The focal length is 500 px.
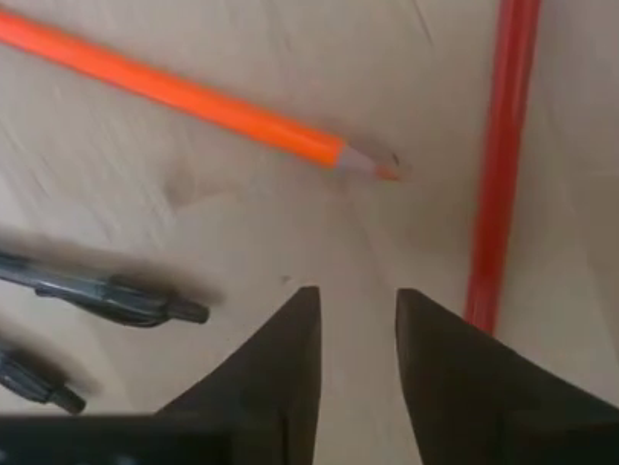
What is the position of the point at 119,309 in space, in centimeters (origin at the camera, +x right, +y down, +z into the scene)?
(-5.3, 2.2, 14.0)

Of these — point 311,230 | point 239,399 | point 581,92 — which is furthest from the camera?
point 311,230

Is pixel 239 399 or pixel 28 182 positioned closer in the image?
pixel 239 399

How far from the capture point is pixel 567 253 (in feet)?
0.368

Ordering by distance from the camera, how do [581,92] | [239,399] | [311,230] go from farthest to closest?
[311,230]
[581,92]
[239,399]

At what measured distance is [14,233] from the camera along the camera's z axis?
148 mm

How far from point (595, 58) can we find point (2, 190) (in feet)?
0.507

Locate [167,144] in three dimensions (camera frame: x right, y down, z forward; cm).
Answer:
(-3.6, -2.2, 12.6)

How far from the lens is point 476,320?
0.123 m

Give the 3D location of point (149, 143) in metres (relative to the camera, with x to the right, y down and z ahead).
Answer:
(-0.041, -0.023, 0.127)

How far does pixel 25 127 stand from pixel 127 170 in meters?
0.031

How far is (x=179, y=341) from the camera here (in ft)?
0.488

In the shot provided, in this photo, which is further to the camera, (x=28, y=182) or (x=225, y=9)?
(x=28, y=182)

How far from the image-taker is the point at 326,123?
0.377 feet

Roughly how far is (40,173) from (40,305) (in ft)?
0.145

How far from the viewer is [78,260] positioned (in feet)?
0.481

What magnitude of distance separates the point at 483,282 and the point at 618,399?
46 millimetres

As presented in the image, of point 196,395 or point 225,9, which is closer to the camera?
point 196,395

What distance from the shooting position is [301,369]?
6.8 centimetres

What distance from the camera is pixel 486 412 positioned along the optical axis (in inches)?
2.47

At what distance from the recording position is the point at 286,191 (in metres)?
0.123

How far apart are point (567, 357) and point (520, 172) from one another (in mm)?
49

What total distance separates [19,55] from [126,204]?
0.046 meters
